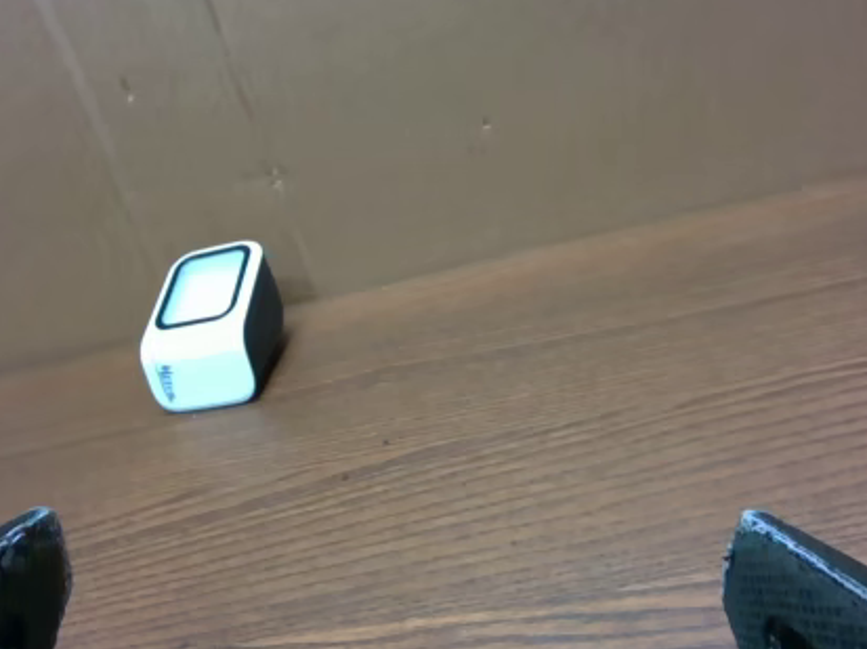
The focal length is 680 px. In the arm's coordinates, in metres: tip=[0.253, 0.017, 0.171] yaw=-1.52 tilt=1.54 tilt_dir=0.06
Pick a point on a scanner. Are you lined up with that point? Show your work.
Scanner: pixel (210, 326)
Going straight down, the gripper lands: below the image
Gap right in the image ≈ -0.182 m
Gap up in the image ≈ 0.378 m
Image right, in the arm's axes = (cos(yaw), sin(yaw)) = (cos(-1.52), sin(-1.52)) = (0.051, -0.999)
Image up, in the arm's axes = (-sin(yaw), cos(yaw)) = (0.999, 0.051)
Move = gap right × image right + gap up × image up = -0.182 × (0.051, -0.999) + 0.378 × (0.999, 0.051) = (0.368, 0.201) m
Goal = tip + move = (0.253, 0.017) + (0.368, 0.201) = (0.621, 0.218) m
Distance to move = √(0.368² + 0.201²) = 0.419 m
Lined up (within 0.02 m)? 0.419 ≥ 0.02, so no
